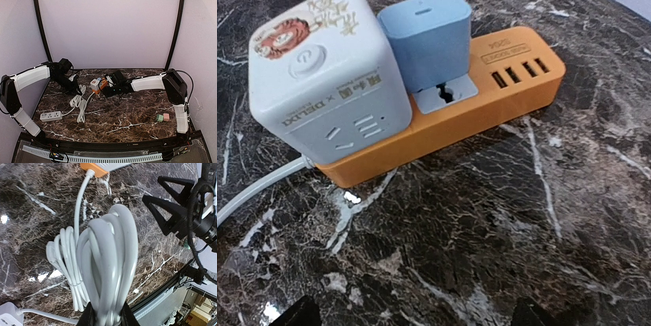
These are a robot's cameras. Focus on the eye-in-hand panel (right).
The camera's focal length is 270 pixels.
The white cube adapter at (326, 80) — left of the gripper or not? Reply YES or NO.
YES
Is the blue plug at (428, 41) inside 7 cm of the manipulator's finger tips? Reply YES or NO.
NO
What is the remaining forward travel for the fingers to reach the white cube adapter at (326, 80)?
Roughly 0.025 m.
